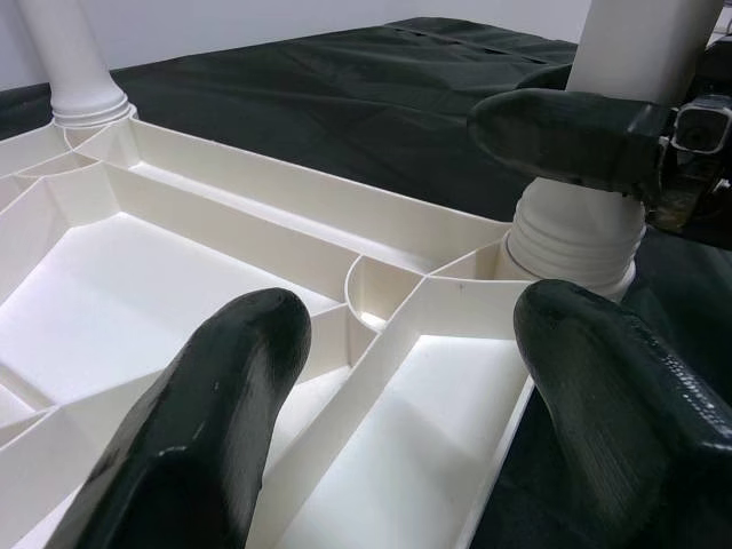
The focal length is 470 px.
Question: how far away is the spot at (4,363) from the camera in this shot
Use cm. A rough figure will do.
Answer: About 17 cm.

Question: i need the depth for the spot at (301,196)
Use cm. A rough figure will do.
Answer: Close to 26 cm.

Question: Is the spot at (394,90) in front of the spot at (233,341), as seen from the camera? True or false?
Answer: False.

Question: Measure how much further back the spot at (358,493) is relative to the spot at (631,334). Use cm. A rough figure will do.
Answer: The spot at (358,493) is farther by 7 cm.

